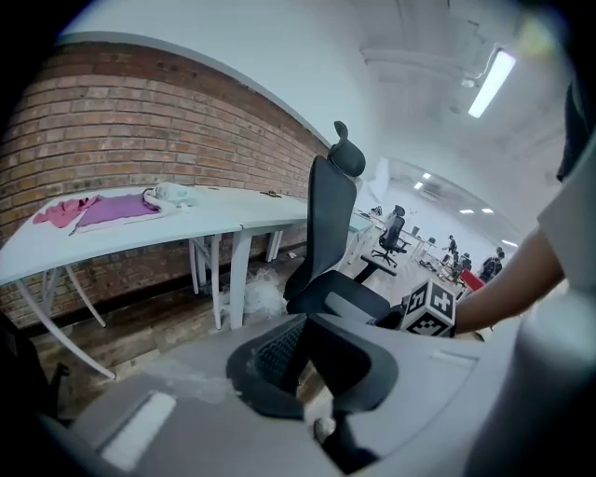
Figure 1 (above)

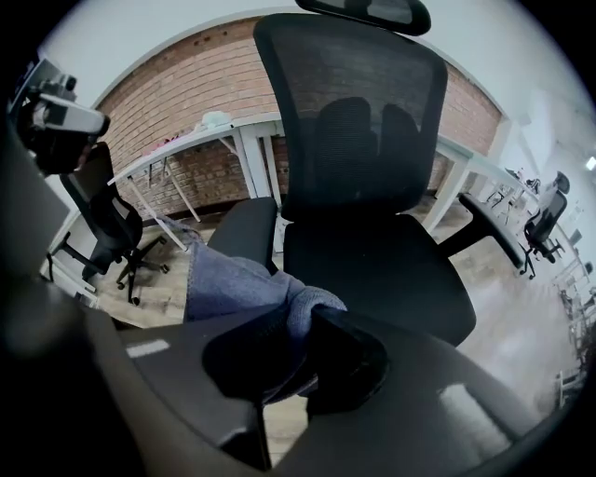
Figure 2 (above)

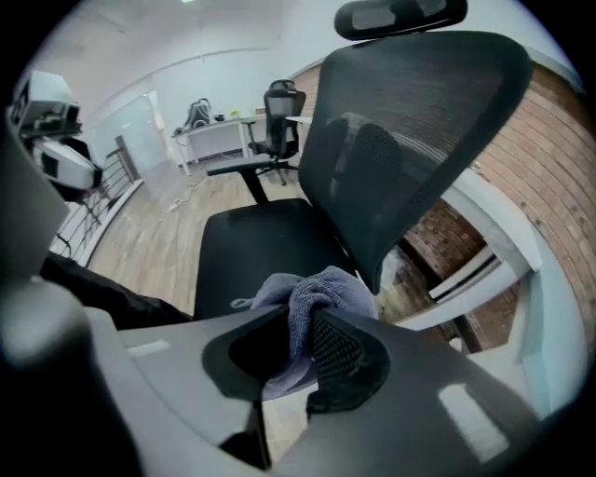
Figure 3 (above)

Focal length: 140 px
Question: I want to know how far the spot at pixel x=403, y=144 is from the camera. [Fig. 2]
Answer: 27.4 centimeters.

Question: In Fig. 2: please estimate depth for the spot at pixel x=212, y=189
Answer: 108.1 centimeters.

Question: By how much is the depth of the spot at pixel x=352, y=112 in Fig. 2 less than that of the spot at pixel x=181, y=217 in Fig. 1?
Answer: 9.0 centimeters.

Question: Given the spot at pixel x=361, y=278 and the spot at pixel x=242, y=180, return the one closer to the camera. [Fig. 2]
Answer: The spot at pixel x=361, y=278.

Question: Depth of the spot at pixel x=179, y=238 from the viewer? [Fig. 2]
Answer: 105.2 centimeters.

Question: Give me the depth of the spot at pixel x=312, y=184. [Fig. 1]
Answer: 40.0 centimeters.

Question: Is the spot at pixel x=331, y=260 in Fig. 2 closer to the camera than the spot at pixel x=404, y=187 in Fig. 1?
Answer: Yep.

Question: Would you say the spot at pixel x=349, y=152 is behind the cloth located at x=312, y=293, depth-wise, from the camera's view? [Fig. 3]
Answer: Yep.

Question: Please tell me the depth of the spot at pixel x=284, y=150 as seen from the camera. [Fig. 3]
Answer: 133.8 centimeters.

